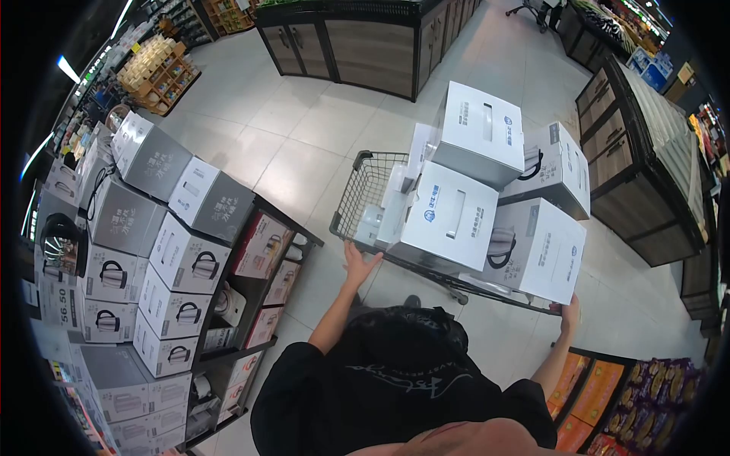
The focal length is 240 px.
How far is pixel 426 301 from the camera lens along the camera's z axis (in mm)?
1474

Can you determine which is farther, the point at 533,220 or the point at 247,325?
the point at 247,325

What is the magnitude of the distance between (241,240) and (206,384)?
1.049 metres

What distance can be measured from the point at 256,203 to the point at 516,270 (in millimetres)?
810

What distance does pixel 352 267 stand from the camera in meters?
0.636

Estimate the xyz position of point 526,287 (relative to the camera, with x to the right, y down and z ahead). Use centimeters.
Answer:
(27.7, 10.8, 36.6)

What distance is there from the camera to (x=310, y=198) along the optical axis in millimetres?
1723

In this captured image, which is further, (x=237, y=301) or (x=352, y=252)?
(x=237, y=301)

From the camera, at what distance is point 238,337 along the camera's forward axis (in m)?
0.987

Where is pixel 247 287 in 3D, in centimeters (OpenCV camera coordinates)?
(-64.5, 28.5, 99.4)

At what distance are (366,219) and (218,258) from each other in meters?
0.553

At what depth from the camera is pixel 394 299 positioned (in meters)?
1.408

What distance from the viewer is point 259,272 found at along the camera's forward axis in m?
0.951

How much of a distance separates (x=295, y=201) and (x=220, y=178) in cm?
117.7

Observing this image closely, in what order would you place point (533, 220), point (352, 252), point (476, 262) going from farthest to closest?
point (352, 252) > point (476, 262) > point (533, 220)

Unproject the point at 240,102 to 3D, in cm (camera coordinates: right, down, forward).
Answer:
(-167.3, -154.1, 217.1)

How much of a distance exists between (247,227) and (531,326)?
1.802 metres

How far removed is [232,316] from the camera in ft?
3.266

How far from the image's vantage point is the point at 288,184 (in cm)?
178.6

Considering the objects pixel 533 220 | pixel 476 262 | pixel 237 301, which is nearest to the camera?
pixel 533 220

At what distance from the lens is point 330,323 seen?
1.640 ft

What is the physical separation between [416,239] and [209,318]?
0.857 meters

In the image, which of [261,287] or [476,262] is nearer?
[476,262]
